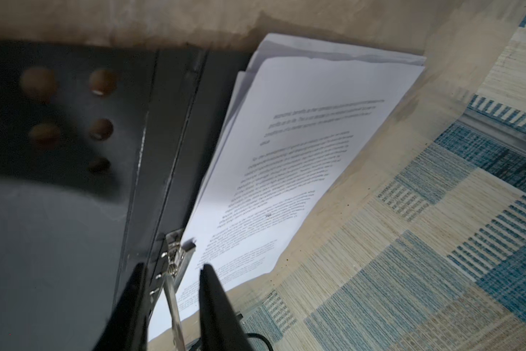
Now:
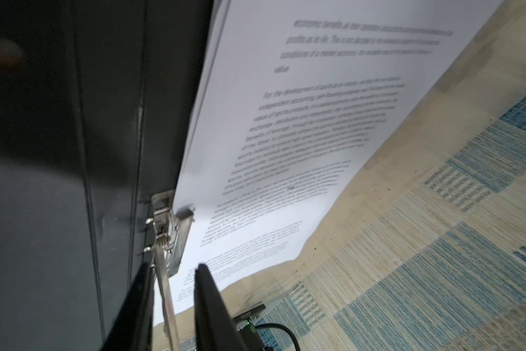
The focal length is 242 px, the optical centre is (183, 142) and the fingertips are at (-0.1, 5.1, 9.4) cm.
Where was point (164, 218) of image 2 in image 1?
[174, 251]
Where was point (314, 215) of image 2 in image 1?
[287, 234]
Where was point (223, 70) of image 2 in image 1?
[227, 151]
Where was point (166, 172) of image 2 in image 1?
[179, 217]
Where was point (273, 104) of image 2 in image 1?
[258, 163]
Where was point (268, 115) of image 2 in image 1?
[254, 170]
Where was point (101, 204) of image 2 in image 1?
[130, 244]
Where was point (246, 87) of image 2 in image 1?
[240, 157]
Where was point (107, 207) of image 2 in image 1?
[133, 246]
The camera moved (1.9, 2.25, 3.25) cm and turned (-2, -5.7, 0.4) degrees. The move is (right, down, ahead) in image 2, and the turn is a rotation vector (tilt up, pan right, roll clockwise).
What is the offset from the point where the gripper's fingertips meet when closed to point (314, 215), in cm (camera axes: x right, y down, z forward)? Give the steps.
Same point in image 1: (287, 234)
Lens distortion: small, but non-square pixels can throw off triangulation
Depth by eye ≈ 28.3 cm
Right of the camera ≈ 15.4 cm
Down from the camera ≈ 8.0 cm
Offset = (right, down, depth) - fingertips = (15.4, 8.0, 28.3) - (-0.1, 5.1, 9.4) = (15.5, 2.9, 18.9) cm
Would the fingertips close on that exact spot? no
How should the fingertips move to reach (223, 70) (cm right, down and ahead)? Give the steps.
Same point in image 1: (227, 151)
Lens distortion: small
Without the rotation = (227, 151) rotated by (2, 5.7, -0.4) degrees = (252, 142)
Disparity in y = 142 - 70 = 72 px
Pixels from centre = 142 - 142 = 0 px
Depth = (focal length × move down - pixels from centre × move ahead) / disparity = (242 × 2.25 - 0 × 3.25) / 72 = (544.5 - 0) / 72 = 544.5 / 72 = 7.6 cm
Right of the camera ≈ 1.3 cm
Down from the camera ≈ -2.1 cm
Offset = (right, down, depth) - fingertips = (1.3, -2.1, 7.6) - (-0.1, 5.1, 9.4) = (1.4, -7.2, -1.8) cm
Would the fingertips close on that exact spot? no
